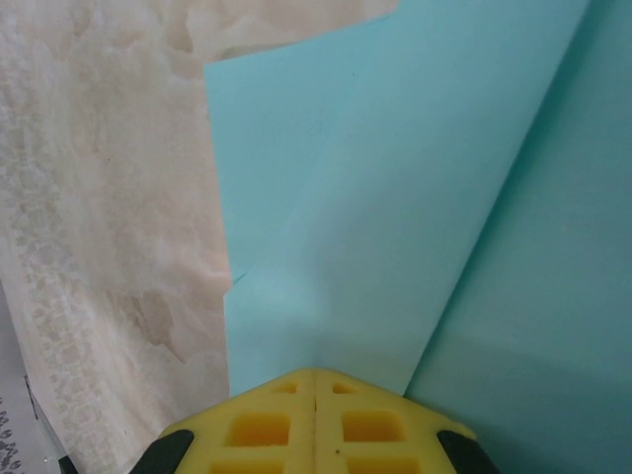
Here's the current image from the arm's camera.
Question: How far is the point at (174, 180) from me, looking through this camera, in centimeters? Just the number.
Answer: 12.0

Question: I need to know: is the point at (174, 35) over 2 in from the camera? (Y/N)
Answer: Y

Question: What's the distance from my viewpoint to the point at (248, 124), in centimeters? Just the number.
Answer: 8.9

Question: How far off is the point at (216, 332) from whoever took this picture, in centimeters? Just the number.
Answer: 12.3

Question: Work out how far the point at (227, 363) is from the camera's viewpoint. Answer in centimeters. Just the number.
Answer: 12.3

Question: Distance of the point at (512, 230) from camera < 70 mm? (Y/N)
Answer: Y

